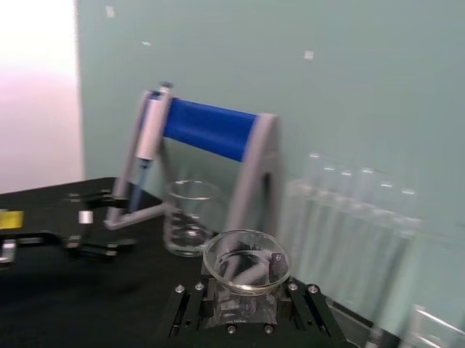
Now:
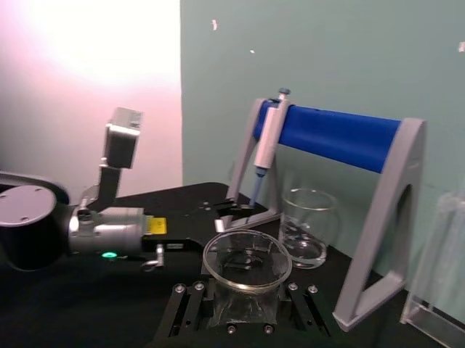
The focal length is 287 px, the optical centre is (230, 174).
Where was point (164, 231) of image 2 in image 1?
[19, 225]
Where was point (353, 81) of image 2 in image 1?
[232, 79]
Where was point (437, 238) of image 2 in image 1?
[291, 219]
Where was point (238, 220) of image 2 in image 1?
[130, 213]
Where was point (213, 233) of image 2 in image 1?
[77, 225]
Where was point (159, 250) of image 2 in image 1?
[8, 245]
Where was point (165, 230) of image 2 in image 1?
[20, 224]
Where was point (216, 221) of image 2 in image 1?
[82, 212]
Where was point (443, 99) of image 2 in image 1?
[297, 99]
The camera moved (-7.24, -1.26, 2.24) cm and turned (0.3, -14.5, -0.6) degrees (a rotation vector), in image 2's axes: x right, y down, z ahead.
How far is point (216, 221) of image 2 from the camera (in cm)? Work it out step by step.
Match in image 1: (82, 212)
Lens distortion: small
Corrected for the turn = (82, 212) rotated by (-0.3, 14.5, 0.6) degrees = (164, 209)
Disparity in x = 164 - 216 = -52 px
Pixels from centre = 164 - 230 = -66 px
Depth = (focal length * move right - pixels from centre * move ahead) / disparity = (287 * (-7.24) - (-66) * 2.24) / (-52) = (-2077.88 - (-147.84)) / (-52) = -1930.04 / (-52) = 37.1 cm
